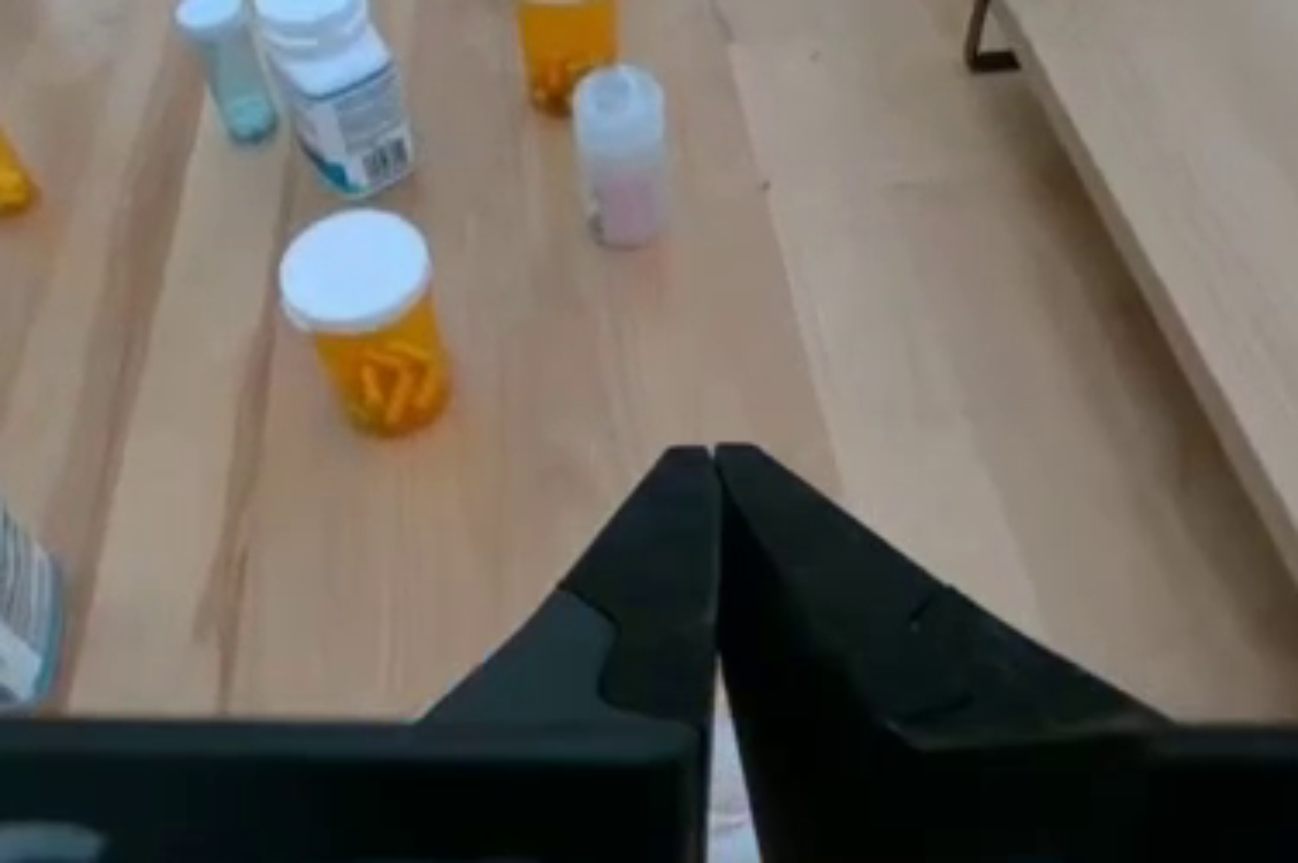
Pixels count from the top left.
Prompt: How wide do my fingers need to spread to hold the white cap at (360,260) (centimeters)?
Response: approximately 4.5 centimeters

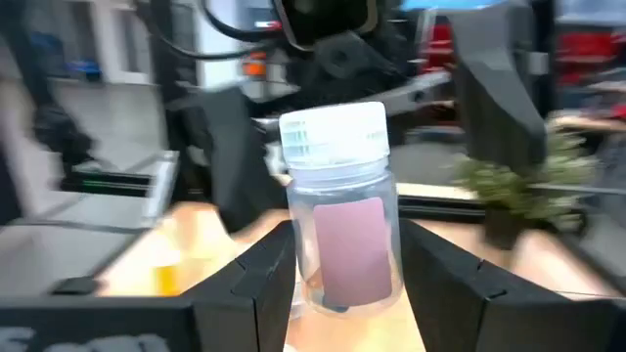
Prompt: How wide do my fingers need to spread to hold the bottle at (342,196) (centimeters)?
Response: approximately 3.2 centimeters

